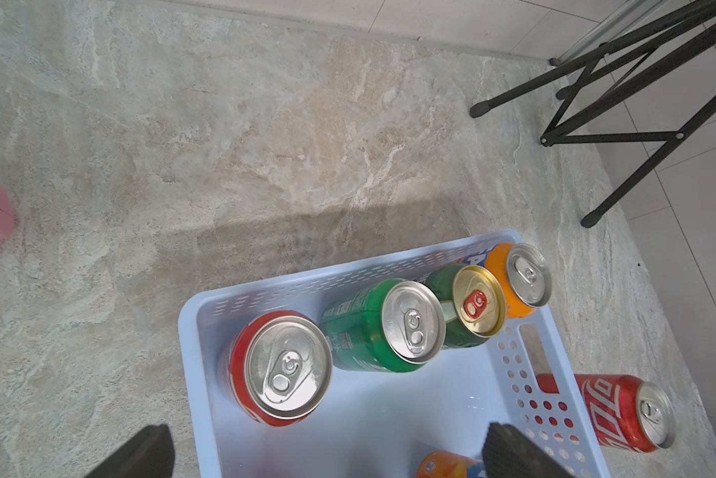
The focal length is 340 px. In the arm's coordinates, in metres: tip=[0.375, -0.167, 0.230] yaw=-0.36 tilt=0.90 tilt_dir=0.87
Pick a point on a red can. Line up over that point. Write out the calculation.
Red can: at (281, 369)
Where the gripper would land: (257, 409)
Gap right in the picture ≈ 0.012 m
Gap up in the picture ≈ 0.019 m
Picture right, in the arm's axes = (cos(yaw), sin(yaw)) = (cos(-0.36), sin(-0.36)) = (0.936, -0.352)
Picture up, in the arm's axes = (-sin(yaw), cos(yaw)) = (0.352, 0.936)
Move = gap right × picture right + gap up × picture up = 0.012 × (0.936, -0.352) + 0.019 × (0.352, 0.936) = (0.018, 0.014) m
Target = tip + move = (0.375, -0.167) + (0.018, 0.014) = (0.393, -0.153) m
Length of the move = √(0.018² + 0.014²) = 0.023 m
Already lined up (within 0.02 m)? 0.023 ≥ 0.02, so no
